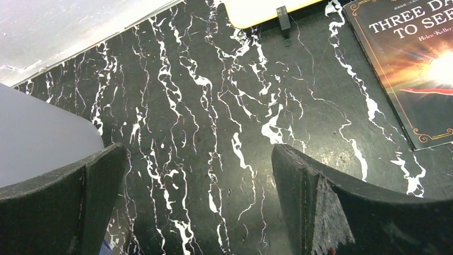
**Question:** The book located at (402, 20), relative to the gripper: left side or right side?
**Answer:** Right!

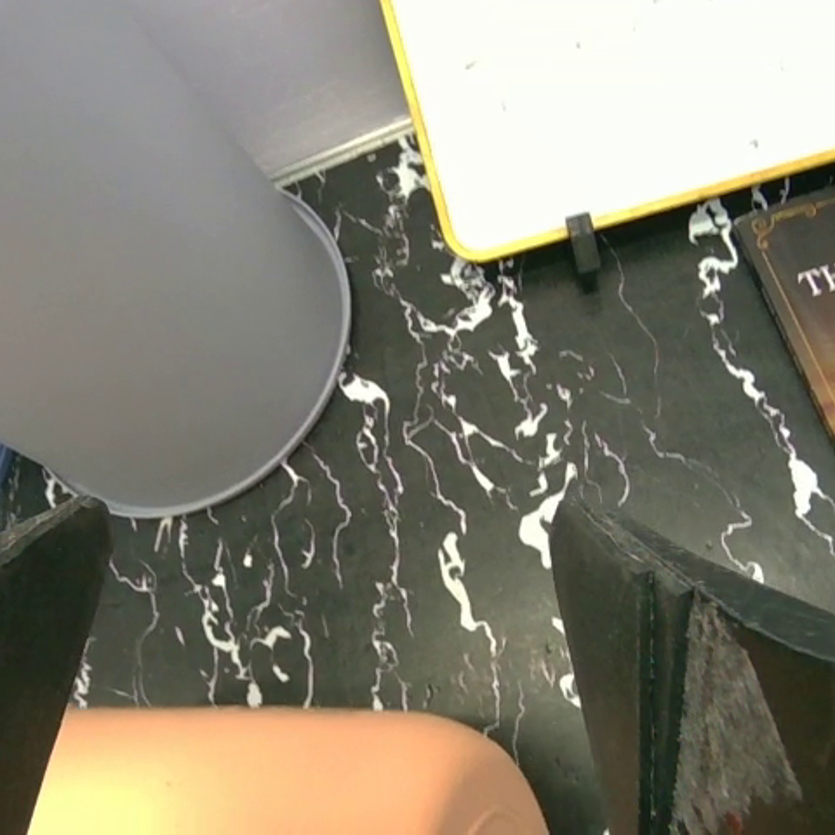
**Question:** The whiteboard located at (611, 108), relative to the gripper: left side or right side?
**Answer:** Right!

